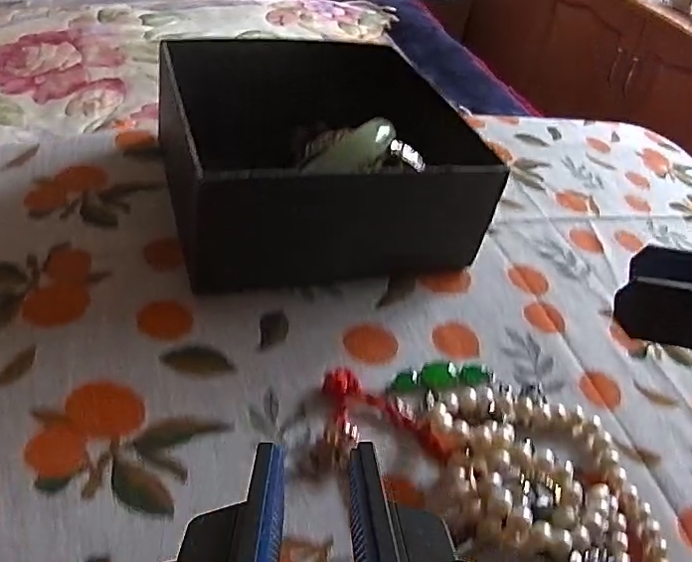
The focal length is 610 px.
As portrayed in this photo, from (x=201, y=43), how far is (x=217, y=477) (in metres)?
0.210

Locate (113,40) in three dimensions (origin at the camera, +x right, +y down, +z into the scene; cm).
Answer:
(-43.5, -46.3, 104.3)

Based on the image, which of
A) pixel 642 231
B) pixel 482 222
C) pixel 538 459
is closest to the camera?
pixel 538 459

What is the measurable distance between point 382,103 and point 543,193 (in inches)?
4.29

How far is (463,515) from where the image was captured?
0.597 ft

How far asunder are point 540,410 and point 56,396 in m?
0.175

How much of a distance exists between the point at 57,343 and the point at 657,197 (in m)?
0.379

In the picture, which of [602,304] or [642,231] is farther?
[642,231]

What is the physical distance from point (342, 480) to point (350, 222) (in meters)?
0.096

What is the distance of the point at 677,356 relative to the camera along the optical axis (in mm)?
266

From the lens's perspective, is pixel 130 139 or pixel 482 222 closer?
pixel 482 222

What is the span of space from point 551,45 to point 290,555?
1755 mm

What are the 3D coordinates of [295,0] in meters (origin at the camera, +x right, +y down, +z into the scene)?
(-0.114, -0.672, 1.354)

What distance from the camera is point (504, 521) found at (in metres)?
0.174

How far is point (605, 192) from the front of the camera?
370mm

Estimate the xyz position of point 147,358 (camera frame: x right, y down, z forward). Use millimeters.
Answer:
(-70, 27, 208)

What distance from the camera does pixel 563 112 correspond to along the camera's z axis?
5.335ft

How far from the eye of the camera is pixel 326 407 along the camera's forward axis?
0.209 meters

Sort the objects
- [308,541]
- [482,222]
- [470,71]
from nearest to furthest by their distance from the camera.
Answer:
[308,541] < [482,222] < [470,71]

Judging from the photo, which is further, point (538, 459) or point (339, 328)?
point (339, 328)

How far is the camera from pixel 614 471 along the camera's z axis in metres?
0.205

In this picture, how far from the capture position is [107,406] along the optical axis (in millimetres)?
190

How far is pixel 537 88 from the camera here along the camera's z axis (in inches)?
66.73
